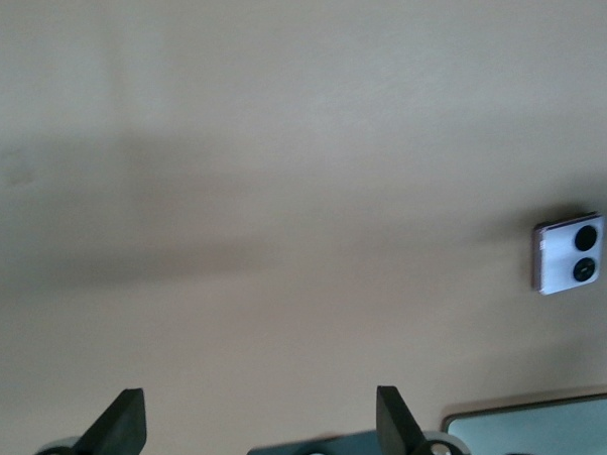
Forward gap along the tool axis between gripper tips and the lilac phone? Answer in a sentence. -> Along where the gripper points, the separation between its tips and the lilac phone is 11 inches.
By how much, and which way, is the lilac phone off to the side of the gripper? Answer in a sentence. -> The left-right offset of the lilac phone with respect to the end effector is 13 inches to the right.
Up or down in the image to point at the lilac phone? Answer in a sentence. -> To face the lilac phone head-on, the arm should shift in its camera frame up.
